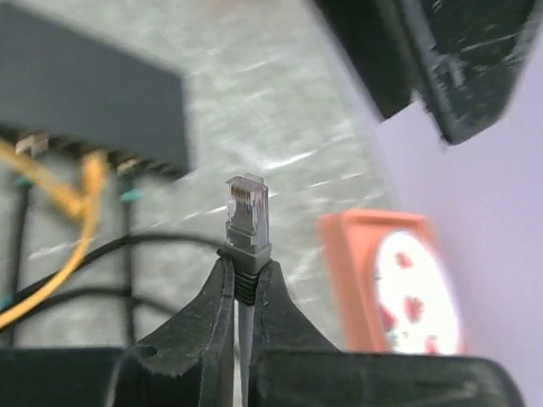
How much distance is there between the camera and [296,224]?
50.6 cm

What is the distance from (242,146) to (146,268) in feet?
0.629

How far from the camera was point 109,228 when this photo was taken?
33.5 centimetres

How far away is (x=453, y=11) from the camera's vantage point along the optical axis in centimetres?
8.0

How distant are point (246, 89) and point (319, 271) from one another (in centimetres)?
23.1

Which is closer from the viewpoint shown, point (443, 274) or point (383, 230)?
point (383, 230)

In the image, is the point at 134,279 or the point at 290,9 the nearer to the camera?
the point at 134,279

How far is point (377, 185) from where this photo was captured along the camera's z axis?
27.12 inches

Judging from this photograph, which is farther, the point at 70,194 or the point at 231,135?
the point at 231,135

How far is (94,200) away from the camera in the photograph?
0.314m

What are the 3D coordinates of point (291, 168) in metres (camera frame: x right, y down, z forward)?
(0.023, -0.042, 0.537)

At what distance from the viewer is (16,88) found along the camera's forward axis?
0.292 metres

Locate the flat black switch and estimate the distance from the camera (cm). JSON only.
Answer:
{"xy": [82, 89], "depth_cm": 33.0}

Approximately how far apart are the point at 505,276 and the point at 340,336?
0.289 meters

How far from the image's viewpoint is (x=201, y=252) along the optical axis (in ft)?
1.282

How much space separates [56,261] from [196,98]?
230 millimetres

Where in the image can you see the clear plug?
[246, 211]

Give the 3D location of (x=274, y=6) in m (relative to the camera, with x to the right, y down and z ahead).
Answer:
(0.004, -0.286, 0.645)

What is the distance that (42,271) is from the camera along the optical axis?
11.32 inches
